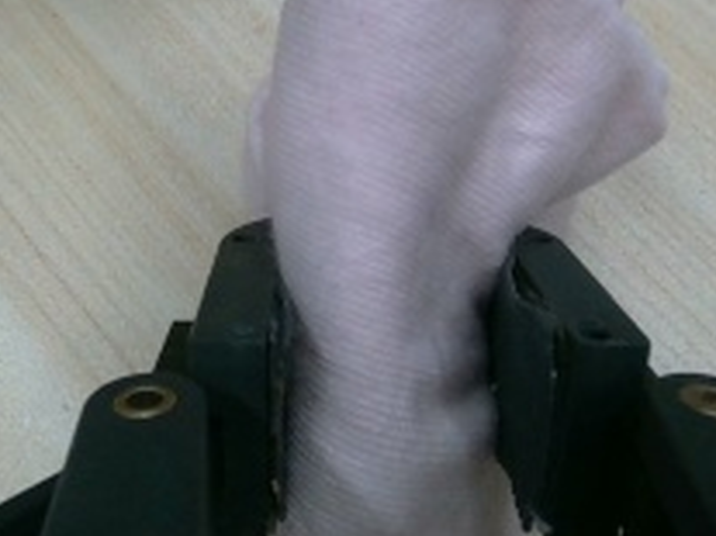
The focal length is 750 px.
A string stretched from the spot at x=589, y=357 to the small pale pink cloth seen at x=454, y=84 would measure 31 mm.
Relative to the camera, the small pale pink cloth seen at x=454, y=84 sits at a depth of 80 mm.
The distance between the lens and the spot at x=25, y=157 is 118 mm.
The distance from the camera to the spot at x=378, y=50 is 78 mm.
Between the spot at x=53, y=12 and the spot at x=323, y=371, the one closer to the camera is the spot at x=323, y=371.
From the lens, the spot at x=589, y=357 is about 72 mm away.
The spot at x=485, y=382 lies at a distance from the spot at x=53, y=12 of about 96 mm.
